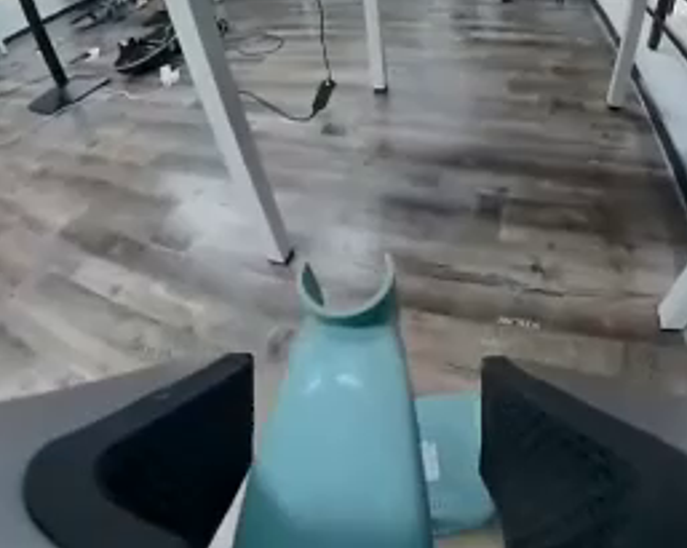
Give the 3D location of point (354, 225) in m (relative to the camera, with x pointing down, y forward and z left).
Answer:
(-0.125, 1.074, -0.027)

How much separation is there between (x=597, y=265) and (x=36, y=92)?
3159 mm

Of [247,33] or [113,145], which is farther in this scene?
[247,33]

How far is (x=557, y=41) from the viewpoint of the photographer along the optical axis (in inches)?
63.70

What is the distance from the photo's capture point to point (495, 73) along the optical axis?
1487 mm

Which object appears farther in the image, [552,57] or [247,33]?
[247,33]

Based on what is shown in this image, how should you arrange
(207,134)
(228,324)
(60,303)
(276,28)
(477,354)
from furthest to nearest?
(276,28)
(207,134)
(60,303)
(228,324)
(477,354)

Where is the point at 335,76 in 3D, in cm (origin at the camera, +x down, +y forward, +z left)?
(-87.0, 164.8, 4.5)

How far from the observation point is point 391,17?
2078 millimetres

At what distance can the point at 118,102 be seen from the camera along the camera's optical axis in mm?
1802

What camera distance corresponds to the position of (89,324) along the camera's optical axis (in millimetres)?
988

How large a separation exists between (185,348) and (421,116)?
3.481ft

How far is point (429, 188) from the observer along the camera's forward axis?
3.670ft

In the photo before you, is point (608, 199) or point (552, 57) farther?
point (552, 57)

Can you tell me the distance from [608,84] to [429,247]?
114.1cm

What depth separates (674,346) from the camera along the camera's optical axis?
2.352 ft

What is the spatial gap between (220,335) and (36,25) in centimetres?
217.0

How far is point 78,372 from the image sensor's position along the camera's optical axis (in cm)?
90.6

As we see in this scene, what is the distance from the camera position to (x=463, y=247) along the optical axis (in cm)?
97.2

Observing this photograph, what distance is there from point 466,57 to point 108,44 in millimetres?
2690

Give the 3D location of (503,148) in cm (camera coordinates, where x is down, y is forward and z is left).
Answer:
(-38.2, 118.0, -51.2)

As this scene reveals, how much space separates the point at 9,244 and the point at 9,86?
7.163 ft

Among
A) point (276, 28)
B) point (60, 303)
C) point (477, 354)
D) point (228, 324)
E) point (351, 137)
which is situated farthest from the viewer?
point (276, 28)
